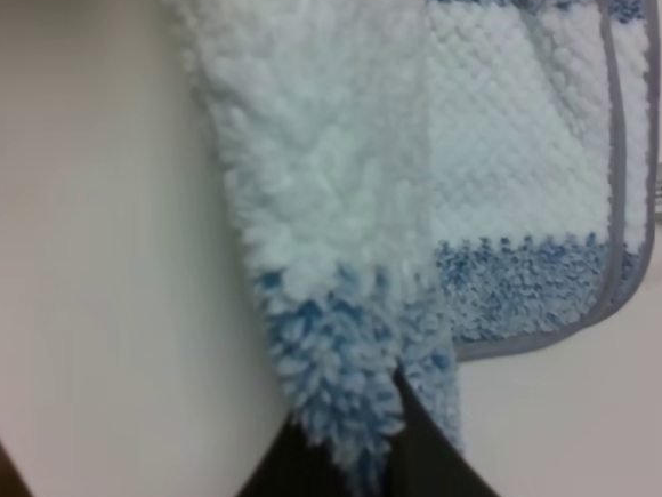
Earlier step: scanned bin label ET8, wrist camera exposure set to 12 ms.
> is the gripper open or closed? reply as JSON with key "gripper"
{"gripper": "closed"}
> What's the z-distance of the thin grey hem near (615, 137) from the camera?
About 27.1 cm
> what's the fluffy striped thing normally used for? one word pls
Wiping
> hey which is further back, pixel (65, 266) or pixel (493, 409)
Pixel (493, 409)
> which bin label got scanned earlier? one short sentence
The scanned bin label was ET8.
> Where along the depth axis is pixel (82, 174), counting from the camera?
About 24.7 cm
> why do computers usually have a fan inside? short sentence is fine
The fan moves air to keep the parts from overheating.
> Depth-wise, pixel (78, 22) or pixel (538, 389): which comes first?
Pixel (78, 22)
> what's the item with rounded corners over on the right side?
a towel or cleaning cloth
